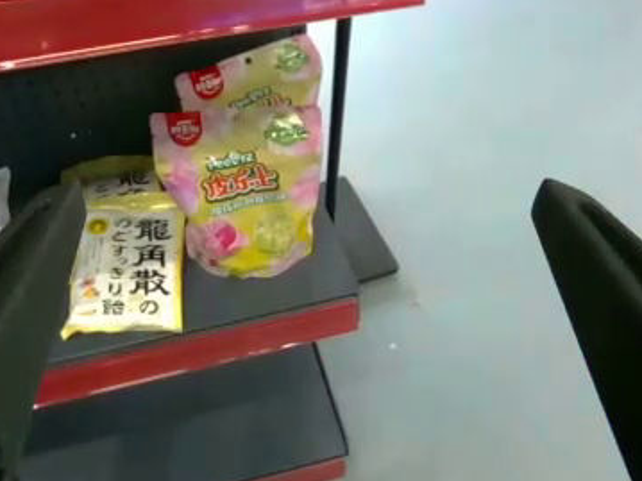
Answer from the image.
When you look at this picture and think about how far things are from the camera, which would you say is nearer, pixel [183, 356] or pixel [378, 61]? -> pixel [183, 356]
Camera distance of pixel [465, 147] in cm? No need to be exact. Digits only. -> 151
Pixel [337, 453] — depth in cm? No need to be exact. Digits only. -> 98
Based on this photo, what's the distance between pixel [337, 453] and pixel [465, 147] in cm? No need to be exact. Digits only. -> 86
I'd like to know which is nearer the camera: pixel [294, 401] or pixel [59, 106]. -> pixel [59, 106]
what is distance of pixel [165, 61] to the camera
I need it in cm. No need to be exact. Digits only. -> 70
